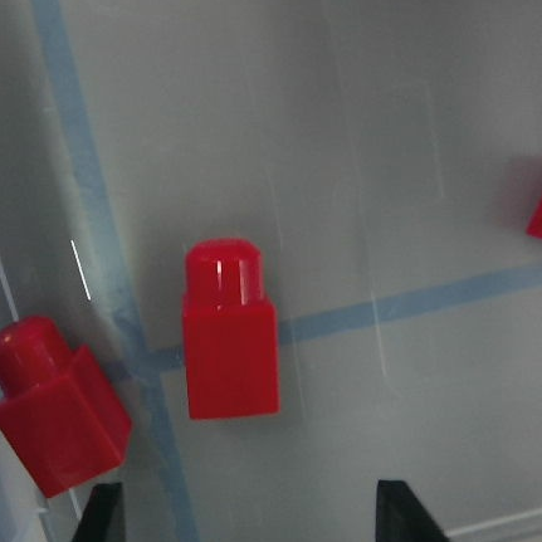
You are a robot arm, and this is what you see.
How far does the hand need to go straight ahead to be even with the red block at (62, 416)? About 3.7 cm
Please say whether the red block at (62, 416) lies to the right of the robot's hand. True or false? False
